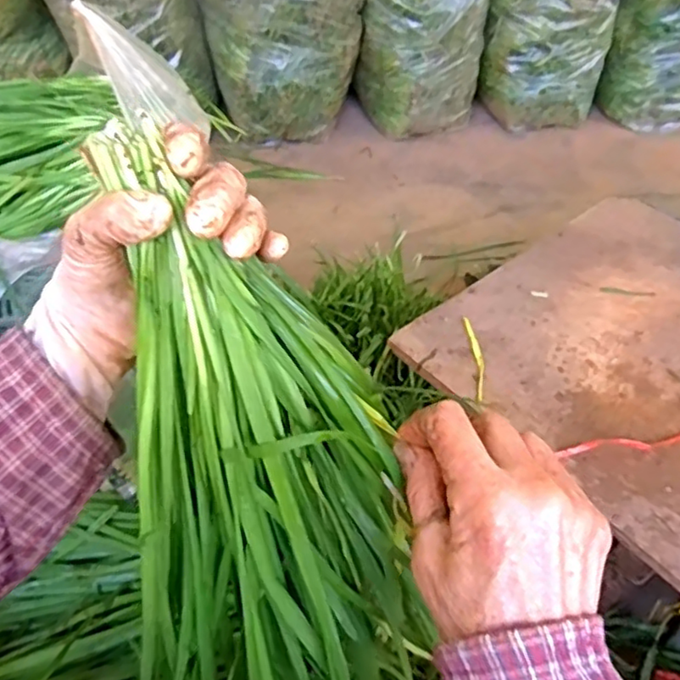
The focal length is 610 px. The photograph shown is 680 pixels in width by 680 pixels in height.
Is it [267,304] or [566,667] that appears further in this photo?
[267,304]

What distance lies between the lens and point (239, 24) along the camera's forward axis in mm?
1298

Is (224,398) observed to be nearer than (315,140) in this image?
Yes

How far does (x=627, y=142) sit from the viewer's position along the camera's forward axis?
155.3 centimetres

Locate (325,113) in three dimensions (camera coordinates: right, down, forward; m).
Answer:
(-0.034, -0.540, 1.435)

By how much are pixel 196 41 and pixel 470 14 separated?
0.62 metres

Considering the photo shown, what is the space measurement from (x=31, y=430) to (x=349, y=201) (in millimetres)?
1111

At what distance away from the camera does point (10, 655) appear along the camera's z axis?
61.7 cm

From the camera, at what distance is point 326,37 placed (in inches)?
53.50

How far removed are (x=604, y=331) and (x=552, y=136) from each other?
113.3 cm

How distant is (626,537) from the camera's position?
1.531ft

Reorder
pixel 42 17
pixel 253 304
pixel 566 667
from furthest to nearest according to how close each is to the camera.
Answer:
pixel 42 17, pixel 253 304, pixel 566 667

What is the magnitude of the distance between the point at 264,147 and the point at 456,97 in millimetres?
492

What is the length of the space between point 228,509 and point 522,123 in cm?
148.1

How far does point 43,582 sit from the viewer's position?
2.116ft

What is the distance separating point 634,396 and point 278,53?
3.650ft

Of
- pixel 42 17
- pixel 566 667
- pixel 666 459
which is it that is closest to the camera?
pixel 566 667

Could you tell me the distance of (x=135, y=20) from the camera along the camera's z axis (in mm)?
1267

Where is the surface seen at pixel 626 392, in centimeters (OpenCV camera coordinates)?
(26.6, 4.8, 56.2)

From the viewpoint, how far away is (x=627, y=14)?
4.575 feet

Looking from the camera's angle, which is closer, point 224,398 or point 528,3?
point 224,398

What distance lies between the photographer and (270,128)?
1.45 meters

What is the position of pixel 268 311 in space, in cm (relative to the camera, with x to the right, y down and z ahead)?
(-3.3, -1.4, 29.1)
